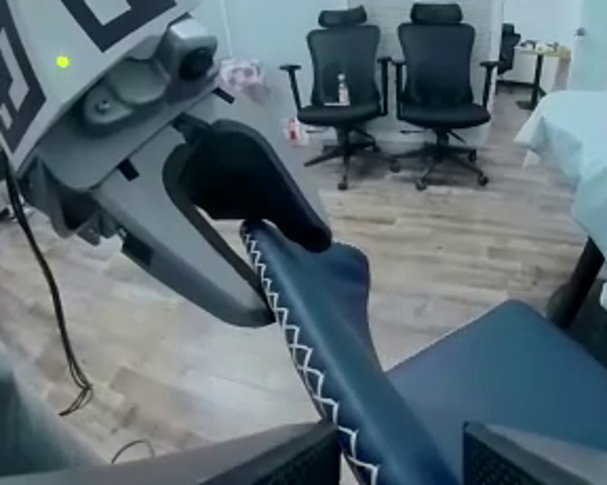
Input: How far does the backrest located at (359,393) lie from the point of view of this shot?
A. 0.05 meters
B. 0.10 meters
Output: B. 0.10 meters
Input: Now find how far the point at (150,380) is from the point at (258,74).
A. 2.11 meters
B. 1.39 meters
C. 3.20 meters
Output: A. 2.11 meters
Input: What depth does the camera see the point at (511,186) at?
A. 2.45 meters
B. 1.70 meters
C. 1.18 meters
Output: B. 1.70 meters
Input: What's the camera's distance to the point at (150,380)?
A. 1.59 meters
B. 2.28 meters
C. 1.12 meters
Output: C. 1.12 meters
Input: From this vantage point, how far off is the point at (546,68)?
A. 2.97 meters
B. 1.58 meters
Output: A. 2.97 meters
